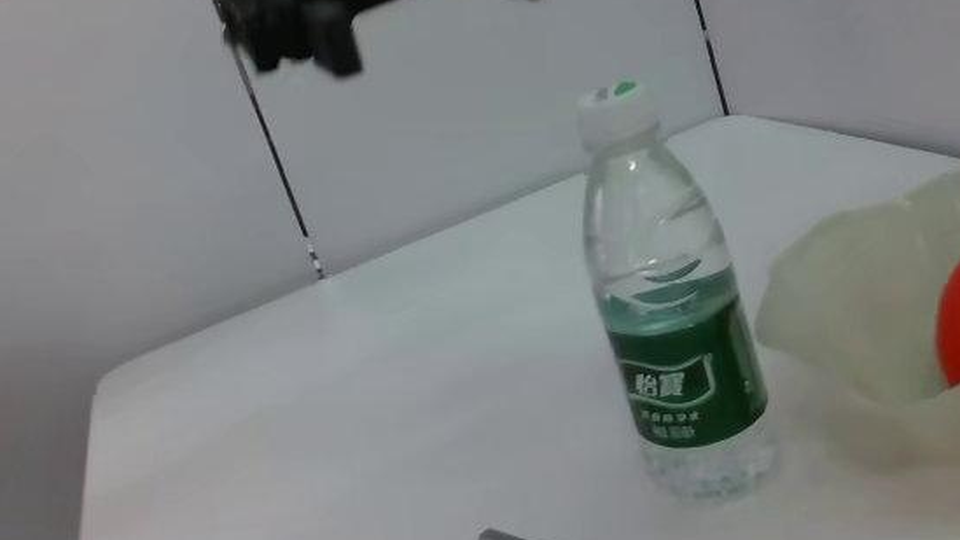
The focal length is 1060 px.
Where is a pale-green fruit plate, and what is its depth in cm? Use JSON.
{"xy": [859, 290], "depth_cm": 52.2}
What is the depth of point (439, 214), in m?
0.926
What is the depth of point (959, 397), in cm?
37.5
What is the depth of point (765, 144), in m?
0.874
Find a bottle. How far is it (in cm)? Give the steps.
Location: (668, 313)
Edge pixels: (603, 89), (730, 496)
Apparent span = √((730 − 603)² + (496 − 89)²) = 426 px
Actual span ≈ 18.1 cm
Distance = focal length × actual span / apparent span = 1060 × 18.1 / 426 = 45.0 cm
